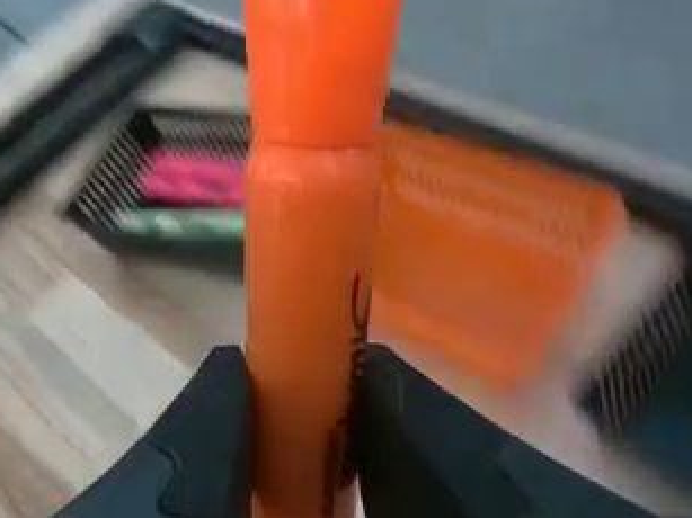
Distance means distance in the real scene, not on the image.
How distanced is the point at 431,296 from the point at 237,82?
266 millimetres

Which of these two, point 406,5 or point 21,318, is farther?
point 406,5

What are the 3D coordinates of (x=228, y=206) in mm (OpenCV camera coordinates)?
(-80, -36, 489)

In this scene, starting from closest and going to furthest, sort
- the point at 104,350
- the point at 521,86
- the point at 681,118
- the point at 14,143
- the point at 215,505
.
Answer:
the point at 215,505 < the point at 104,350 < the point at 14,143 < the point at 681,118 < the point at 521,86

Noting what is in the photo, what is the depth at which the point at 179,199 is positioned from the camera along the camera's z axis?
0.50m

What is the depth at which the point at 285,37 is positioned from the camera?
8.0 cm

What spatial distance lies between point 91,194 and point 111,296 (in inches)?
2.82

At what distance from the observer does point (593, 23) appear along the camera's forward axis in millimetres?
1879

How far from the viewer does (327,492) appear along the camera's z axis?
9.7 centimetres

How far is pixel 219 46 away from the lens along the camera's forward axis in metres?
0.61

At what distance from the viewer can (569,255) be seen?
0.43 metres

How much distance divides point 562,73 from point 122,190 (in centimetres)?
148.5

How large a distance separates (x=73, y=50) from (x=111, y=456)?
42.8 cm

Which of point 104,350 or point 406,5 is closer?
point 104,350

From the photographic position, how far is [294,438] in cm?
9.3

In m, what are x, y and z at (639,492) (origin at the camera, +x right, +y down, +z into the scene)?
(0.132, 0.107, 0.362)

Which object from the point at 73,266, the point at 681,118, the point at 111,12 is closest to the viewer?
the point at 73,266

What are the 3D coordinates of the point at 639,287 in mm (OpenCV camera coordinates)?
(156, 15, 427)

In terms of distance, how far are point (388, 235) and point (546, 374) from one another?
0.422ft

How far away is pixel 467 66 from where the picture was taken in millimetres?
1865

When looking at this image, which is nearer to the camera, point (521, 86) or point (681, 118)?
point (681, 118)

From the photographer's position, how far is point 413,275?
17.78 inches

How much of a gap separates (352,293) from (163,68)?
1.908 feet
